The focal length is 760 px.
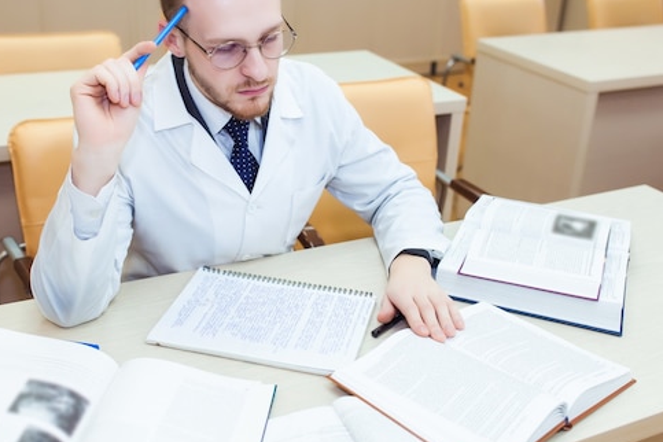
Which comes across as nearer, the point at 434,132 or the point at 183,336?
the point at 183,336

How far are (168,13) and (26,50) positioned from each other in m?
1.13

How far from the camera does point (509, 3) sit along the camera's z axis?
10.4ft

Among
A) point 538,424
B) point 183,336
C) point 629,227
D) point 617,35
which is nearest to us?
point 538,424

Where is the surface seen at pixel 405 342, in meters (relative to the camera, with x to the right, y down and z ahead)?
(0.10, 0.16, 1.04)

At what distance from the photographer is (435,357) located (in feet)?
3.28

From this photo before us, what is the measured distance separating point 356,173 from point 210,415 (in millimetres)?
747

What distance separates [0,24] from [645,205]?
3.34 meters

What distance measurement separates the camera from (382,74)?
7.70ft

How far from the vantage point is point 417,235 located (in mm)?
1284

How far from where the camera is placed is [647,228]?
1.43 m

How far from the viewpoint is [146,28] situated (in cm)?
411

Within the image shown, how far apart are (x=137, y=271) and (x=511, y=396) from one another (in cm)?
79

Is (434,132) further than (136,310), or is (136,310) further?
(434,132)

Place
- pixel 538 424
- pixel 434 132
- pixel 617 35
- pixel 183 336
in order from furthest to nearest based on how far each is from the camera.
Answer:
pixel 617 35 > pixel 434 132 > pixel 183 336 > pixel 538 424

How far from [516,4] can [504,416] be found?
262 cm

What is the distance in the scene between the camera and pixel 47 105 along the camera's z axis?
76.4 inches

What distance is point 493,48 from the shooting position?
9.03ft

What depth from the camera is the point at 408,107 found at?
1790 millimetres

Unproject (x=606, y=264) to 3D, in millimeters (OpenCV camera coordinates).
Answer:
(432, 68, 1220)

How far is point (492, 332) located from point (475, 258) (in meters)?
0.17

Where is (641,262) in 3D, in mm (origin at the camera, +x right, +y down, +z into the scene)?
(520, 70, 1304)

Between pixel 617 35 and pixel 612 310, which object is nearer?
pixel 612 310
